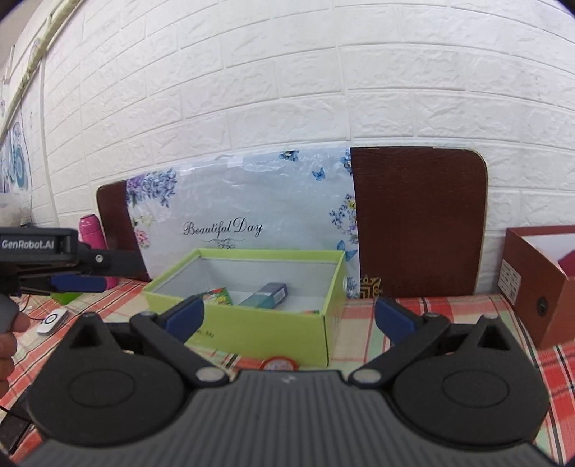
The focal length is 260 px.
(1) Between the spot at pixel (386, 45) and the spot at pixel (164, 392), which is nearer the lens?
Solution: The spot at pixel (164, 392)
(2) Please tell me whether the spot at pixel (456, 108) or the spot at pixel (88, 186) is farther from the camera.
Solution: The spot at pixel (88, 186)
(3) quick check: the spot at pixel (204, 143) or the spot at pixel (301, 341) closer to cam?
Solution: The spot at pixel (301, 341)
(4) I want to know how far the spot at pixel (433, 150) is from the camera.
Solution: ~13.1 inches
